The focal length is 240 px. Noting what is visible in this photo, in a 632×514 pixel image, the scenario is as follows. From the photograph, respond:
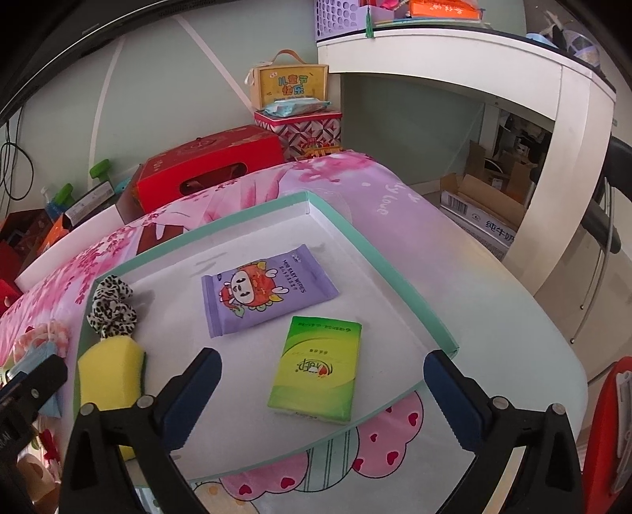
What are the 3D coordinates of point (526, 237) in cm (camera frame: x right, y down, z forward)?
(32.3, -6.5, 27.4)

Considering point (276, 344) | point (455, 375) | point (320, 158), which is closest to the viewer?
point (455, 375)

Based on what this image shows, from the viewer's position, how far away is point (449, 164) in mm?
1150

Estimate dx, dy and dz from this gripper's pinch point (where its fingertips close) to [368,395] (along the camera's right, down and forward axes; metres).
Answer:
(0.030, 0.039, 0.013)

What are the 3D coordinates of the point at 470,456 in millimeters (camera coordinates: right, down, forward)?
(99, 117, 105)

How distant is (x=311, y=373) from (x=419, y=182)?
1.266 m

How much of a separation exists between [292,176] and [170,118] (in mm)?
499

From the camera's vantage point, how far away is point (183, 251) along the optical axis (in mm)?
241

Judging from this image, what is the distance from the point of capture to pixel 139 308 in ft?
0.657

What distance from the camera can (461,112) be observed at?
932mm

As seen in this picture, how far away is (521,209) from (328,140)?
521mm

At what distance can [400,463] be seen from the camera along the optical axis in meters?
0.111

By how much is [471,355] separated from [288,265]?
168 millimetres

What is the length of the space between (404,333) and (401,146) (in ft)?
3.430

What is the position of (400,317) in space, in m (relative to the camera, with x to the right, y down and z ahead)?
(0.062, 0.030, 0.179)

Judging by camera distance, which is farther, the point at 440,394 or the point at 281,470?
the point at 281,470

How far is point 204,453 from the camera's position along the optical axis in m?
0.116

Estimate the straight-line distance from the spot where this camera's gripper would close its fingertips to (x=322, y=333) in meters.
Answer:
0.020

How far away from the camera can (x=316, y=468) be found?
0.113m

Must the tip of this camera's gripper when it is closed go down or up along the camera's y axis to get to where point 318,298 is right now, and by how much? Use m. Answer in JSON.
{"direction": "up", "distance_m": 0.022}

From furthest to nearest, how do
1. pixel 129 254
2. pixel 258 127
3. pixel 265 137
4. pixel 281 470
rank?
pixel 258 127 → pixel 265 137 → pixel 129 254 → pixel 281 470

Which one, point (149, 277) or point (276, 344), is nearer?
point (276, 344)

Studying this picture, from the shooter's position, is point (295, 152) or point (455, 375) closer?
point (455, 375)

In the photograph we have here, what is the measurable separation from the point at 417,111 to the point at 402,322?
1.095 m

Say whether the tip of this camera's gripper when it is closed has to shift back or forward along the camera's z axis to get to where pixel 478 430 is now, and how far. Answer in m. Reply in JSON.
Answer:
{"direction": "back", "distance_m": 0.075}

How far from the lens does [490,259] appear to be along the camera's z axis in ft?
0.753

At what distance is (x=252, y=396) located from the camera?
0.478 feet
